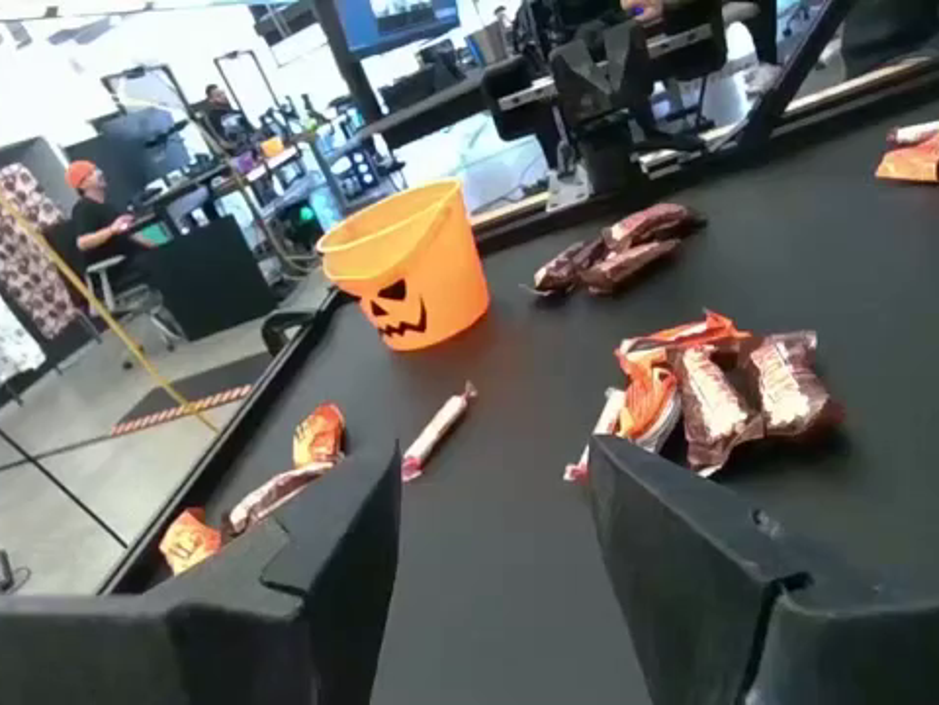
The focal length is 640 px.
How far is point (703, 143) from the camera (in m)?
0.68
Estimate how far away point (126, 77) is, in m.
4.67
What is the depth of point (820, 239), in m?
0.45
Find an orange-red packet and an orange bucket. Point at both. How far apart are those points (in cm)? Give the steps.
Orange-red packet: at (190, 539), depth ≈ 42.2 cm
Orange bucket: at (398, 253), depth ≈ 53.2 cm
Gap in the image plane ≈ 24.6 cm
Depth gap = 53.2 - 42.2 = 11.0 cm
Total distance = √(gap in the image plane² + depth gap²) = √(24.6² + 11.0²) = 26.9 cm
